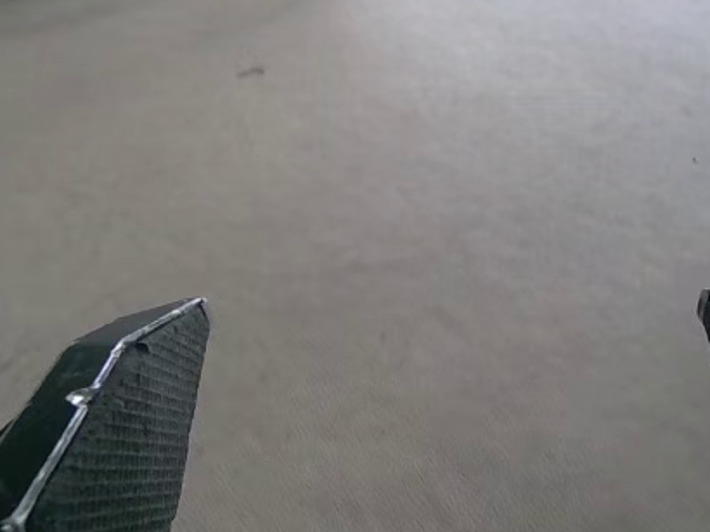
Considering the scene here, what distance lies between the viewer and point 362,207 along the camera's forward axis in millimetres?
162

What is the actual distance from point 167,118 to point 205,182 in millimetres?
35

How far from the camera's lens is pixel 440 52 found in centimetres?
20.8

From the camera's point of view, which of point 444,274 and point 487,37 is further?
point 487,37

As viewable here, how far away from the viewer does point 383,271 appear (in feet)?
0.479

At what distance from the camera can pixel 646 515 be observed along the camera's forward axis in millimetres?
99

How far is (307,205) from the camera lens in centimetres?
16.5

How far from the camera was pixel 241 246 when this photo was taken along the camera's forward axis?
0.157 meters

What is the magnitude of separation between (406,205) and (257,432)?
65mm

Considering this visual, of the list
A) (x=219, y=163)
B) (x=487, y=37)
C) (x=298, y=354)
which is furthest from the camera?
(x=487, y=37)

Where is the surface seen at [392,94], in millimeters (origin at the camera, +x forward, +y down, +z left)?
(194, -49, -11)

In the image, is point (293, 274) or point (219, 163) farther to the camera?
point (219, 163)

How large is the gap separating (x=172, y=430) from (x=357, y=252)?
6.9 centimetres

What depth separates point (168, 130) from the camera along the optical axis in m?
0.195

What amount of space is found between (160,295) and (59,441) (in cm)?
8.5

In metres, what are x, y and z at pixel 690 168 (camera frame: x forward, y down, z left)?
(0.156, -0.023, -0.079)

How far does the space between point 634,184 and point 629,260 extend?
0.083ft

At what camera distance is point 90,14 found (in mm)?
257

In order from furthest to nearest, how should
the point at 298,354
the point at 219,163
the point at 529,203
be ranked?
the point at 219,163 → the point at 529,203 → the point at 298,354

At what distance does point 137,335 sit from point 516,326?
0.075 m

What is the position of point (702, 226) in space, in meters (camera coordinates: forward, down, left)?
(0.142, -0.009, -0.075)

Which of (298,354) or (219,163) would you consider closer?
(298,354)

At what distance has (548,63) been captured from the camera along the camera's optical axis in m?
0.196
